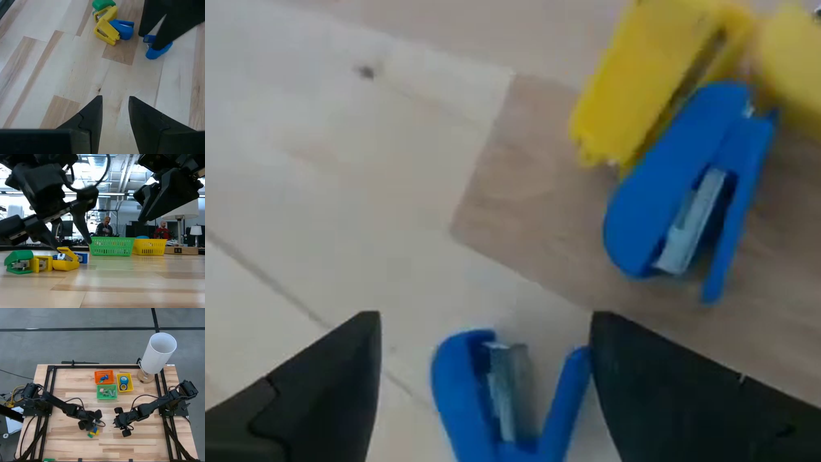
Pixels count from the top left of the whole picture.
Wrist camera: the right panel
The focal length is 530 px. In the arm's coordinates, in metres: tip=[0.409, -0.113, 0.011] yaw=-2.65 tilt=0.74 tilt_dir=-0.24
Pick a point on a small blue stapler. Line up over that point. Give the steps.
Small blue stapler: at (505, 415)
Going straight down, the gripper lands at: (535, 328)
Gap right in the image ≈ -0.004 m
Gap up in the image ≈ -0.020 m
Image right, in the arm's axes = (cos(yaw), sin(yaw)) = (cos(-2.65), sin(-2.65)) = (-0.882, -0.472)
Image up, in the arm's axes = (-sin(yaw), cos(yaw)) = (0.472, -0.882)
Move = gap right × image right + gap up × image up = -0.004 × (-0.882, -0.472) + (-0.020) × (0.472, -0.882) = (-0.006, 0.020) m
Target = tip + move = (0.409, -0.113) + (-0.006, 0.020) = (0.403, -0.093) m
Length of the move = √((-0.006)² + 0.020²) = 0.021 m
Already lined up (within 0.02 m)? 0.021 ≥ 0.02, so no
